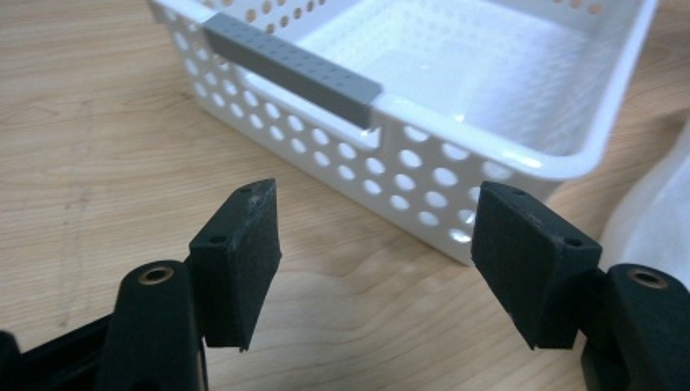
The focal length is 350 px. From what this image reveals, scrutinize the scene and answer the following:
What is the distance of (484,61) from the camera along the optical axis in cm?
26.8

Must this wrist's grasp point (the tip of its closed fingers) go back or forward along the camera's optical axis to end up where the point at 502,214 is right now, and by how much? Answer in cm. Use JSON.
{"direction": "back", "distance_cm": 2.8}

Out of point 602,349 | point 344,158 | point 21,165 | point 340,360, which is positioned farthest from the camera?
point 21,165

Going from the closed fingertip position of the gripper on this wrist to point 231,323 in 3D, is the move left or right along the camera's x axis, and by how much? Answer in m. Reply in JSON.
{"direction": "left", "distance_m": 0.034}

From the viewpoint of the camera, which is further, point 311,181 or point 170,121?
point 170,121

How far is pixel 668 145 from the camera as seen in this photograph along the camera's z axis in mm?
223

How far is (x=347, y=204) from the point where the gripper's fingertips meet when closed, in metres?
0.08

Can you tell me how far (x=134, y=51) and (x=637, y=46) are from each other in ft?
1.01

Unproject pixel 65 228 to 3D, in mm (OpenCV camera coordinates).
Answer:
(-138, 17, 173)

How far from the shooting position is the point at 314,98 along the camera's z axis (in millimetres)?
129

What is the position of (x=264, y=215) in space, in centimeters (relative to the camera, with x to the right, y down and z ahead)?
(-2.0, 0.5, 8.8)

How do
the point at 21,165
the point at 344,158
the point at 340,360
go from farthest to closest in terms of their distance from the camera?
the point at 21,165, the point at 344,158, the point at 340,360

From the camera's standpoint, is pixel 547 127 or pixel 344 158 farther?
pixel 547 127

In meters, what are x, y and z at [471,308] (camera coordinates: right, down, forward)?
(0.057, 0.051, 0.157)

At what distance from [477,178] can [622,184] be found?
14.0 cm

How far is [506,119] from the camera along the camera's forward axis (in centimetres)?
23.1

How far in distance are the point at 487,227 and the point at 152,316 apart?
0.08m

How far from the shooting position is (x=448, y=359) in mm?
144

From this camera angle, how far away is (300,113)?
162 millimetres

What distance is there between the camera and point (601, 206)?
0.630 ft

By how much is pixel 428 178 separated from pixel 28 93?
10.54 inches

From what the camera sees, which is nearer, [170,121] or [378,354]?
[378,354]

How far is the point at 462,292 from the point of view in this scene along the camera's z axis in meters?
0.16

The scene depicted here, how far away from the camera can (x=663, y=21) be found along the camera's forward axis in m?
0.32

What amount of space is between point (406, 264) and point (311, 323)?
52 mm

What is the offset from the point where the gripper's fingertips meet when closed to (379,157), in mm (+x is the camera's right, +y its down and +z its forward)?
(5, -22, 36)

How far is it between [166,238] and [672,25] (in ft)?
1.45
